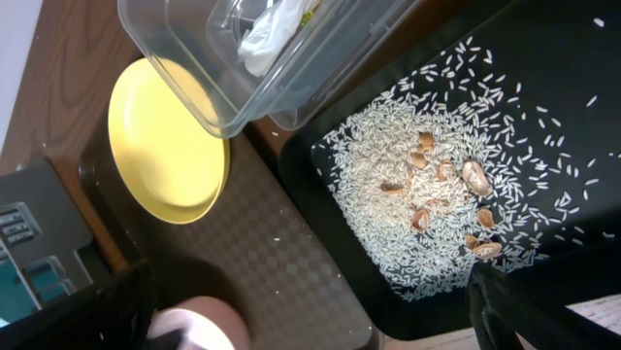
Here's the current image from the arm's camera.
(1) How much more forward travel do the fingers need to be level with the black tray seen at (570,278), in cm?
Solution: Approximately 9 cm
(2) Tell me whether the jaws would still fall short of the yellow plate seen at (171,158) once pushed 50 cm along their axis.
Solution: No
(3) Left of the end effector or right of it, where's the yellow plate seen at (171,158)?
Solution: Left
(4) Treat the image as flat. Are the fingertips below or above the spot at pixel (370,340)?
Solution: Above
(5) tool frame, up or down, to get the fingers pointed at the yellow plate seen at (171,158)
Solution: Down
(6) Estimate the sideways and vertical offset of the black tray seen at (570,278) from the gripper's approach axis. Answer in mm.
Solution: Right: 176 mm / down: 80 mm
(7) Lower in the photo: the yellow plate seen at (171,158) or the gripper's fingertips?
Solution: The gripper's fingertips
